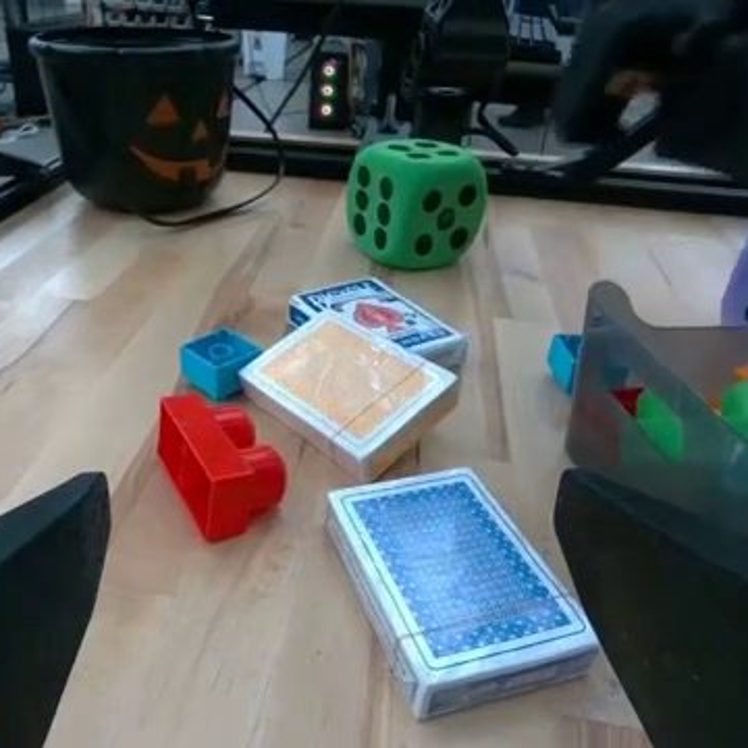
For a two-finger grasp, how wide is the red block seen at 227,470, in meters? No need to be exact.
0.04 meters
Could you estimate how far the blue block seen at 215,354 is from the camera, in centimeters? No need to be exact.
36 centimeters
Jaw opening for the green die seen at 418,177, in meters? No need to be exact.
0.10 meters
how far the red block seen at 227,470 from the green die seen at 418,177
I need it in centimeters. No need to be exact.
30 centimeters
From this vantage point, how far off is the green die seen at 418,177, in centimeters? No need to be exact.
48 centimeters
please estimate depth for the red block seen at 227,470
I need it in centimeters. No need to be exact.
27 centimeters
